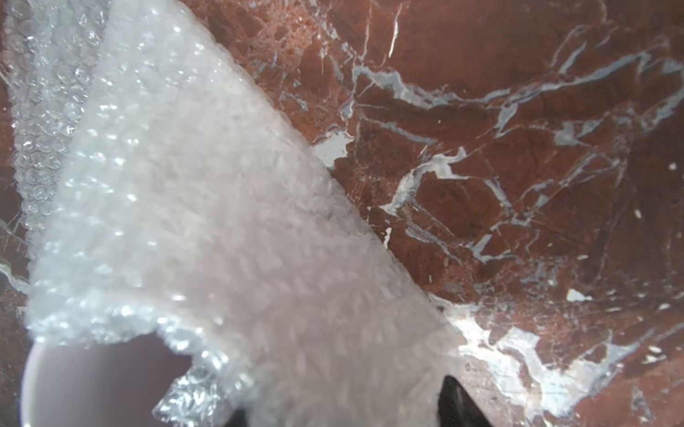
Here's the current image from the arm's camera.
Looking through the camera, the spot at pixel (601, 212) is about 114 millimetres away.
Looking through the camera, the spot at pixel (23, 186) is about 220 millimetres away.
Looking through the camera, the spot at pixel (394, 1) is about 131 millimetres away.
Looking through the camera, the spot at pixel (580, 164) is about 115 millimetres away.
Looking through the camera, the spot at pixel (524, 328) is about 126 millimetres away.
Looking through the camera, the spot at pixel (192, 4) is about 163 millimetres away.
